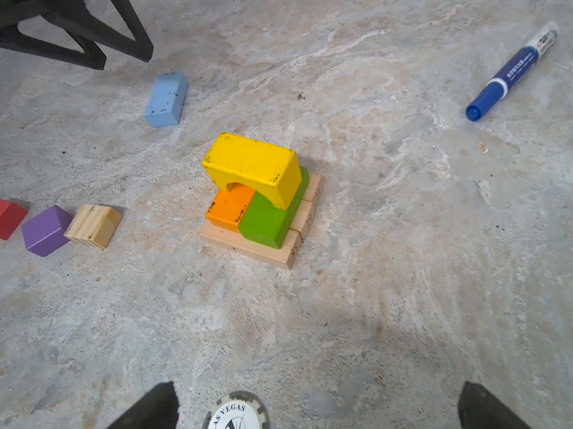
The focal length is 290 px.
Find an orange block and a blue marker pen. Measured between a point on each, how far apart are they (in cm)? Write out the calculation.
Orange block: at (228, 210), depth: about 21.0 cm
Blue marker pen: at (512, 70), depth: about 25.2 cm
Difference across the image: about 26.2 cm
Depth difference = 25.2 - 21.0 = 4.2 cm
Total distance = sqrt(difference across the image^2 + depth difference^2) = sqrt(26.2^2 + 4.2^2) = 26.5 cm
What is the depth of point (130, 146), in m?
0.295
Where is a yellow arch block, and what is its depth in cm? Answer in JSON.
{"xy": [252, 165], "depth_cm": 18.7}
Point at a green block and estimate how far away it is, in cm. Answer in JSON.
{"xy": [269, 220], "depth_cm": 20.1}
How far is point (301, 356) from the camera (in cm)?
18.9
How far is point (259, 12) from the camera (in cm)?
37.7
